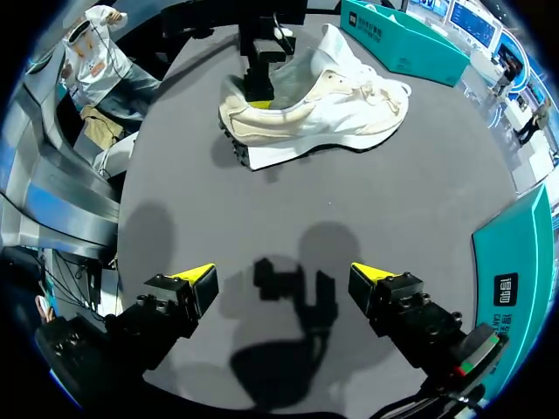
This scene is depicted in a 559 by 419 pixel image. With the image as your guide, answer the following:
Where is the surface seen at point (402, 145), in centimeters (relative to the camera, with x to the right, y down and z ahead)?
(19.4, -9.1, 24.8)

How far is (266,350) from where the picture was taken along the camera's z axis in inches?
6.65

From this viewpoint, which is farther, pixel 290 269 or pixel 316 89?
pixel 290 269

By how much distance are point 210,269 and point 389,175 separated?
9.76 inches

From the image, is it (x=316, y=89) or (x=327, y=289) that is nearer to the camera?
(x=316, y=89)

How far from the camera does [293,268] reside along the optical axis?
0.668 feet

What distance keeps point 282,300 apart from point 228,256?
0.276ft

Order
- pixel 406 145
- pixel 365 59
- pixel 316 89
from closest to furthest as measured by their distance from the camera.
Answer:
pixel 316 89
pixel 406 145
pixel 365 59

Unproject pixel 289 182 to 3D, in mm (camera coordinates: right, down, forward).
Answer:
(8, -25, 240)

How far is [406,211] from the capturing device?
21.3 cm

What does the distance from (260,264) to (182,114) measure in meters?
0.322

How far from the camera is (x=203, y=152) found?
10.52 inches

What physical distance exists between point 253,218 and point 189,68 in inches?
19.41

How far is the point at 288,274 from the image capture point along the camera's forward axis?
201 millimetres

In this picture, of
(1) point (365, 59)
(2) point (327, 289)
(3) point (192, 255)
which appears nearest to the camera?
(2) point (327, 289)

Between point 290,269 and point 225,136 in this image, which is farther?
point 225,136

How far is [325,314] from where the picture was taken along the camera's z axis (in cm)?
18.1

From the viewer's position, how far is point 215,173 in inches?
9.95

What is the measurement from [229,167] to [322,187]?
0.133 meters

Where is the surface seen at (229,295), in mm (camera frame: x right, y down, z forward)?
(-65, 114, 196)

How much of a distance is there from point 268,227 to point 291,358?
171mm

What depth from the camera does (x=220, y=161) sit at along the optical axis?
25.8cm

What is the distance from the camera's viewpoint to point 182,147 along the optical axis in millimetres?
276
